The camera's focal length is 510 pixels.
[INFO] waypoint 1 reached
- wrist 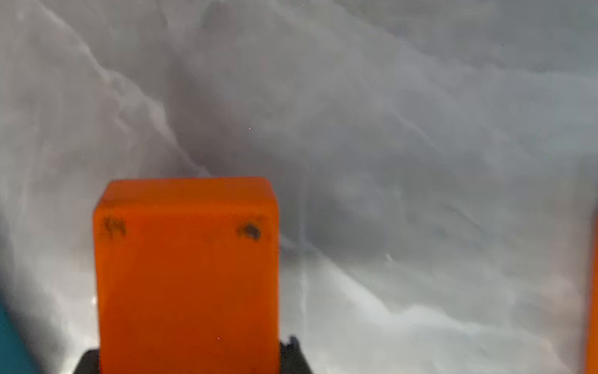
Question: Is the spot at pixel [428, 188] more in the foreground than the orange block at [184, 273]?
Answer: No.

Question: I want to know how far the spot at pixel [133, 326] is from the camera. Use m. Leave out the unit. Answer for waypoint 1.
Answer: 0.086

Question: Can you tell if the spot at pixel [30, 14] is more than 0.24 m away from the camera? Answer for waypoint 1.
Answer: No.

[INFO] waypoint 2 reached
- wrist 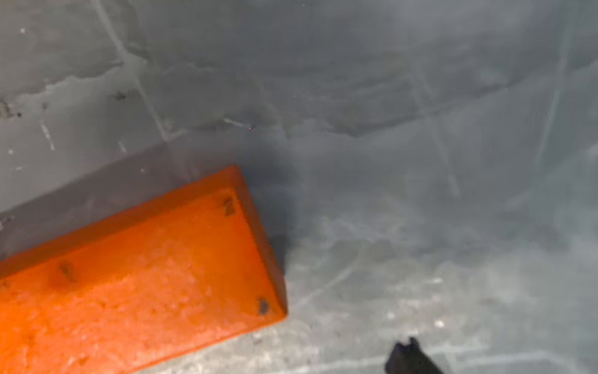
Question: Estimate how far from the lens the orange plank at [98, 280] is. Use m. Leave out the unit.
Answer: 0.109

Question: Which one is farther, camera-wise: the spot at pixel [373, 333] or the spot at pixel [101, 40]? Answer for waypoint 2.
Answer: spot at pixel [373, 333]

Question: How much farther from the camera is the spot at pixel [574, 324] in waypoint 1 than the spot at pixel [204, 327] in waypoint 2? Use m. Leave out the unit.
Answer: 0.024

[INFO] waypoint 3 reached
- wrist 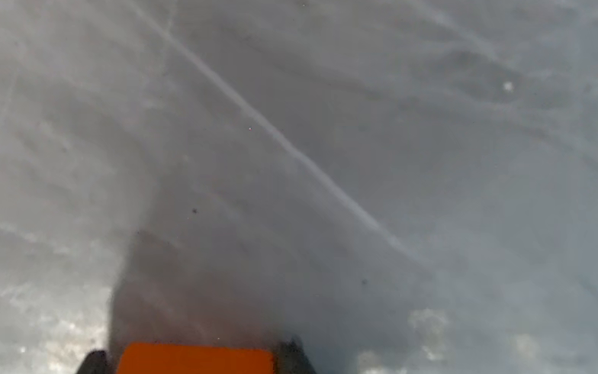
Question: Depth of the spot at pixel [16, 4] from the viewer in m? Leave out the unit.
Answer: 0.080

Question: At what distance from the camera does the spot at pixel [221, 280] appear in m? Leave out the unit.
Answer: 0.103

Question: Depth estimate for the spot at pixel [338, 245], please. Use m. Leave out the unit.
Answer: 0.102

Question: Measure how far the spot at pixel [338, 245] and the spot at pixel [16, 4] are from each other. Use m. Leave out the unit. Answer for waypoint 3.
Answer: 0.072

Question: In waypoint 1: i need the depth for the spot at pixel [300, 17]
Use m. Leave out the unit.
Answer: 0.107

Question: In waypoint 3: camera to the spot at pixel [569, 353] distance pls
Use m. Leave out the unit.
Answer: 0.112

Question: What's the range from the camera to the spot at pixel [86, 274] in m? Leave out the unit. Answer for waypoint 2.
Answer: 0.108

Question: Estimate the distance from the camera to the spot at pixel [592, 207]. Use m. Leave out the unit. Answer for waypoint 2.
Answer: 0.126

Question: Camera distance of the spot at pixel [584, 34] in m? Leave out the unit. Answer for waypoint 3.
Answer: 0.092

